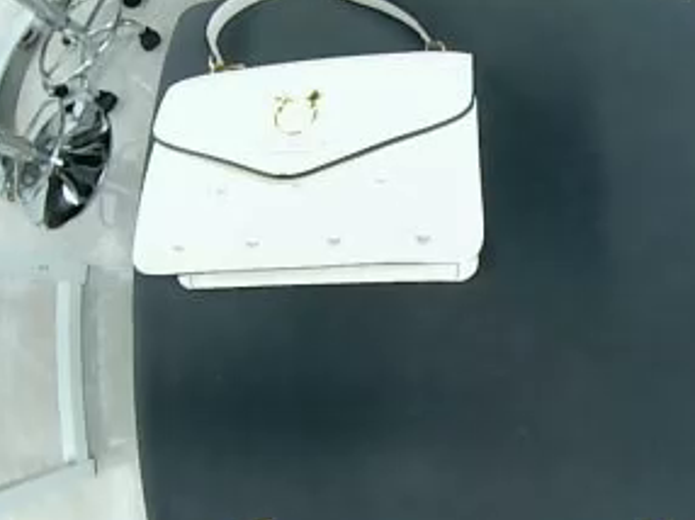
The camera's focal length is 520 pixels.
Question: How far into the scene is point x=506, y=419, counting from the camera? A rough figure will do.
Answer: 0.29 m

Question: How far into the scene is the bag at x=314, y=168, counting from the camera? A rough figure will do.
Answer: 0.27 m

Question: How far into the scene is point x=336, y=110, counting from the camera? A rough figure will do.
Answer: 0.28 m

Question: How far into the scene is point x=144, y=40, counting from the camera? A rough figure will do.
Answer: 1.35 m

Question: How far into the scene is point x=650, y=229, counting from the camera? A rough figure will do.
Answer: 0.29 m

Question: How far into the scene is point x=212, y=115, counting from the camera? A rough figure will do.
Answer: 0.30 m

